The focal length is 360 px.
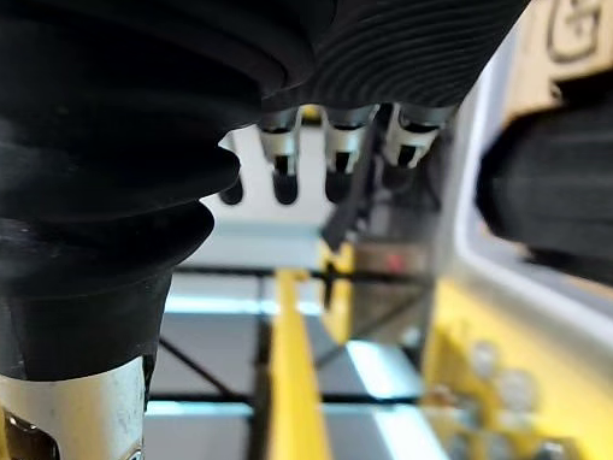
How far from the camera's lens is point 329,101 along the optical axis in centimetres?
10.5

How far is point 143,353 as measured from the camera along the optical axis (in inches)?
3.14

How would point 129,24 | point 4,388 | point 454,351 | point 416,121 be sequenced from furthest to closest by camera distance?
point 454,351, point 416,121, point 4,388, point 129,24

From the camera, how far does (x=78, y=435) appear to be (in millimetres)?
71

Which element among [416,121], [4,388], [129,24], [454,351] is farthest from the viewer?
[454,351]

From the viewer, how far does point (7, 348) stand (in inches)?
2.30

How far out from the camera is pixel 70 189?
4.6cm

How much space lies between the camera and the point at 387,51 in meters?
0.09

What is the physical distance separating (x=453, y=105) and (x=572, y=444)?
66.5 cm

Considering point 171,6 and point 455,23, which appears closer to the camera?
point 171,6

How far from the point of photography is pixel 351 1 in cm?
6.8

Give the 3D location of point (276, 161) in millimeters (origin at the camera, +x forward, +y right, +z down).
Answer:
(169, -14, -31)

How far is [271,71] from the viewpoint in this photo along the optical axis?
7.1cm

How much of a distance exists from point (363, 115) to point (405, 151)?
0.094ft

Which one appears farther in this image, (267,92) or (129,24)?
(267,92)

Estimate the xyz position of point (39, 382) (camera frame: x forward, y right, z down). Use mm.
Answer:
(63, -50, 28)

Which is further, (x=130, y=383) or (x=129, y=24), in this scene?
(x=130, y=383)

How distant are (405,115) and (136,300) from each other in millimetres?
111

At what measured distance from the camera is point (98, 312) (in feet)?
0.21

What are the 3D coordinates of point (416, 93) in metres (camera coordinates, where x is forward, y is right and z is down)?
(0.106, 0.031, -0.039)

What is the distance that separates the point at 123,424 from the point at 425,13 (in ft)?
0.37

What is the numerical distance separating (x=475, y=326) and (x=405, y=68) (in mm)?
827

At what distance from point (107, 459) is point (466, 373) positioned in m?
0.88
